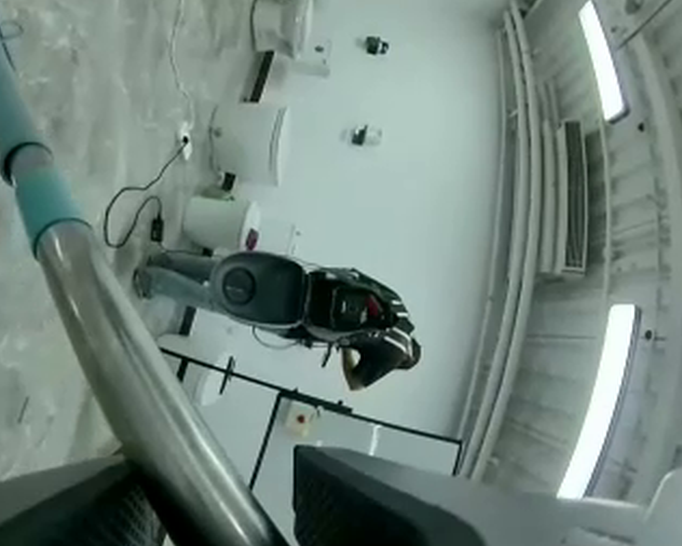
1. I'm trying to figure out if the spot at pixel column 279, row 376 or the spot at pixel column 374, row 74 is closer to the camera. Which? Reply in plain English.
Looks like the spot at pixel column 279, row 376.
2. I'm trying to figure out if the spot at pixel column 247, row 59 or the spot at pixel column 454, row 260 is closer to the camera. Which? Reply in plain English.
Looks like the spot at pixel column 247, row 59.
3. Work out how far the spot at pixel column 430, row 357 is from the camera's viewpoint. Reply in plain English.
That's 2.85 m.
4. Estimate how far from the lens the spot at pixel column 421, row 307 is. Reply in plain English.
2.89 m, roughly.
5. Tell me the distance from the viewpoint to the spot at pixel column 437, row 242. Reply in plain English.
2.99 m, roughly.
